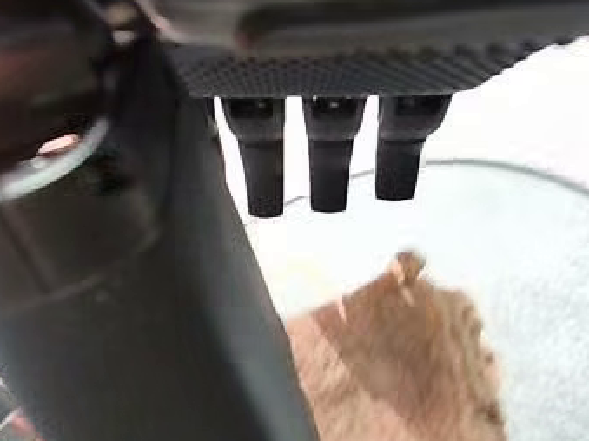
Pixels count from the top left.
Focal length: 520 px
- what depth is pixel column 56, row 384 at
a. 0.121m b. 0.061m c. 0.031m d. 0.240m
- b
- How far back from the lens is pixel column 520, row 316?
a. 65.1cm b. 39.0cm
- a
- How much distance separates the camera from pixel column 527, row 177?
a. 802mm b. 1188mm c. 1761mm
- a
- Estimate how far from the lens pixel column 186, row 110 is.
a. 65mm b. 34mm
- a
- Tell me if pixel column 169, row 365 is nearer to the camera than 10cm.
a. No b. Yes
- b
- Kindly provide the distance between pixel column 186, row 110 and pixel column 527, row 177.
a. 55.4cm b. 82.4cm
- b
